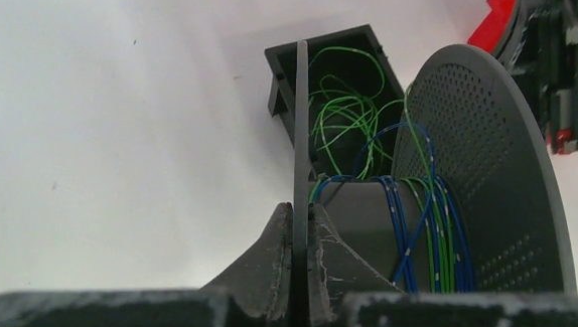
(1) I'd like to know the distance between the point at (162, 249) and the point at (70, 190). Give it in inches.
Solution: 4.3in.
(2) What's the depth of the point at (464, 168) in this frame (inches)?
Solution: 6.2in.
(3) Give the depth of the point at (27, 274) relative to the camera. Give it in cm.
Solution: 40.7cm.
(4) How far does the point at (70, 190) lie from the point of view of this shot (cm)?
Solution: 43.8cm.
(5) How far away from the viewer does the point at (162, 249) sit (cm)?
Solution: 43.0cm.
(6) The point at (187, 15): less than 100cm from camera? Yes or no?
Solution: Yes.
